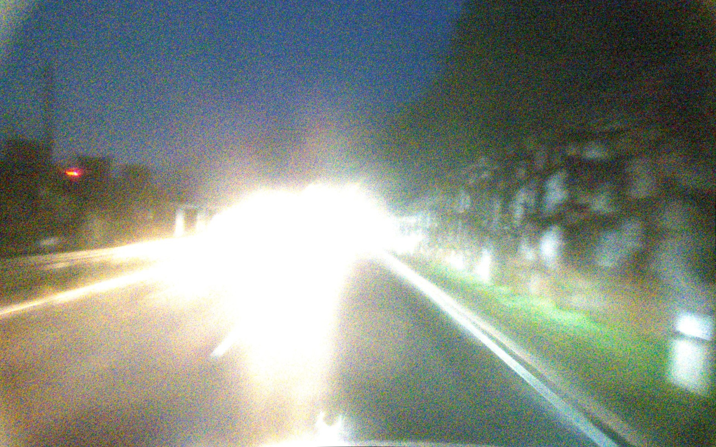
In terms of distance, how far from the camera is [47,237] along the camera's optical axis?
12710 millimetres

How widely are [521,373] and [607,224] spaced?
9.22 ft

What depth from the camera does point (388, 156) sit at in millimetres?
62761

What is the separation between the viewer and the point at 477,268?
15.1 m

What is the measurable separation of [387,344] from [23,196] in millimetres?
8399

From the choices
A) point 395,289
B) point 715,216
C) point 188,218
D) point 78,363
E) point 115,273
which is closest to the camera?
point 78,363

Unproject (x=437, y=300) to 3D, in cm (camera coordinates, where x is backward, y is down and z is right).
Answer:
(-1182, 151, 146)

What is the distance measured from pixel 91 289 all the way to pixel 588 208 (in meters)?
11.0

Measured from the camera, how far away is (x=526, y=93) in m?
24.6

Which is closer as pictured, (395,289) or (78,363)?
(78,363)

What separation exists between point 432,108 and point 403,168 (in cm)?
3587

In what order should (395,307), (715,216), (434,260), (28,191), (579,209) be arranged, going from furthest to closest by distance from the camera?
(434,260)
(28,191)
(395,307)
(579,209)
(715,216)

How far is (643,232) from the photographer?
22.6 feet

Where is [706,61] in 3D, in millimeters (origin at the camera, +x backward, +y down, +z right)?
(-6342, -1588, 3603)

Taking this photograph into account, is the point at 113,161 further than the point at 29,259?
Yes

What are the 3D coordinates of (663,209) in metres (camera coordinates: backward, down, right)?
(-6.66, -0.11, 3.31)

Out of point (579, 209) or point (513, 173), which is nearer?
point (579, 209)

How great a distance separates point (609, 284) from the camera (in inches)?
313

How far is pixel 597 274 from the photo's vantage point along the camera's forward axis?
8.16m

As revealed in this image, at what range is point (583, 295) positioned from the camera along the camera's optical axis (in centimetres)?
831

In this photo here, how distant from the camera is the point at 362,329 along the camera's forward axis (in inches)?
334

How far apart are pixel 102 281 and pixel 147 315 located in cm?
807

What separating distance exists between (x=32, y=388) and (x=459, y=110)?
2645 centimetres
